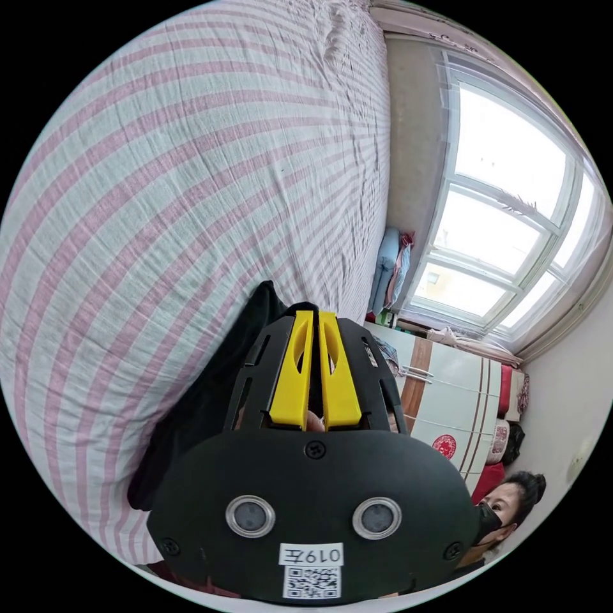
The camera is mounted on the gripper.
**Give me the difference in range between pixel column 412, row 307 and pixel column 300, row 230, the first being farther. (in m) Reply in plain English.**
Seen from the camera, pixel column 412, row 307 lies further off than pixel column 300, row 230 by about 2.18 metres.

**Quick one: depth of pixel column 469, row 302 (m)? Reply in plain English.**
As far as I can tell, pixel column 469, row 302 is 2.01 metres from the camera.

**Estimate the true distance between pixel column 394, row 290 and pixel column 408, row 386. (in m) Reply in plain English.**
Going straight from pixel column 394, row 290 to pixel column 408, row 386 covers 1.20 metres.

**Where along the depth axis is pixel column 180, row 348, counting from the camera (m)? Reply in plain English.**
As far as I can tell, pixel column 180, row 348 is 0.14 metres from the camera.

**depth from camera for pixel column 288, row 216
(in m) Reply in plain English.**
Pixel column 288, row 216 has a depth from the camera of 0.23 metres.

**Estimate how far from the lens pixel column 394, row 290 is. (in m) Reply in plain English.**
Pixel column 394, row 290 appears at a camera distance of 1.38 metres.

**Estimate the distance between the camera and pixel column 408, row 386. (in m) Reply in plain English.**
The distance between the lens and pixel column 408, row 386 is 1.79 metres.

